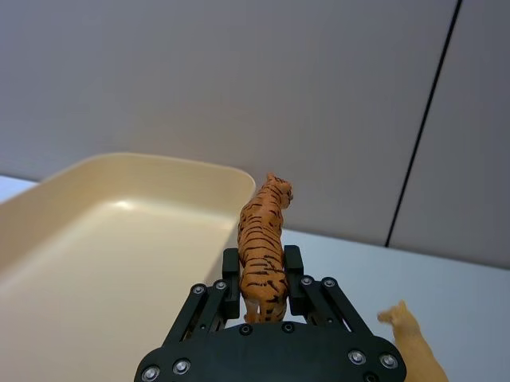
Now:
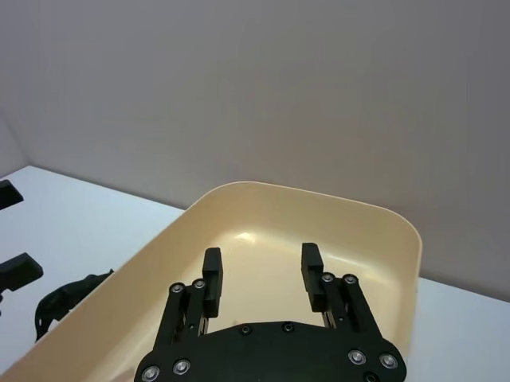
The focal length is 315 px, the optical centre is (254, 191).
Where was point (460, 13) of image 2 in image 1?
[264, 22]
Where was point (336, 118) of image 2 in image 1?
[195, 94]
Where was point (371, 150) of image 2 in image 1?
[222, 120]
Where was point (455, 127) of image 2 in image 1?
[272, 102]
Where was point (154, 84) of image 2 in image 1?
[40, 58]
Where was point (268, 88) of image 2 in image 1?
[142, 68]
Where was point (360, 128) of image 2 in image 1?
[212, 102]
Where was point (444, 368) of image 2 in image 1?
hidden
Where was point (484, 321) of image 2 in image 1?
[301, 247]
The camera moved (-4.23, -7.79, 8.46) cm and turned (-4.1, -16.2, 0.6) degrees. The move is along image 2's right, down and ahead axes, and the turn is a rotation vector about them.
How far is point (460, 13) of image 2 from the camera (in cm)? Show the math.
Same point in image 1: (264, 22)
Lens distortion: small
Without the rotation = (264, 22) rotated by (4.1, 16.2, -0.6) degrees = (357, -19)
Parallax in x = 357 - 460 = -103 px
Pixels from centre = 357 - 254 = 103 px
Depth = (focal length × move right - pixels from centre × move ahead) / parallax = (315 × (-4.23) - 103 × 8.46) / (-103) = (-1332.45 - 871.38) / (-103) = -2203.83 / (-103) = 21.4 cm
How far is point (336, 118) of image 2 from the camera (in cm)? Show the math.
Same point in image 1: (195, 94)
Lens distortion: small
Without the rotation = (195, 94) rotated by (4.1, 16.2, -0.6) degrees = (283, 70)
Parallax in x = 283 - 336 = -53 px
Pixels from centre = 283 - 254 = 29 px
Depth = (focal length × move right - pixels from centre × move ahead) / parallax = (315 × (-4.23) - 29 × 8.46) / (-53) = (-1332.45 - 245.34) / (-53) = -1577.79 / (-53) = 29.8 cm
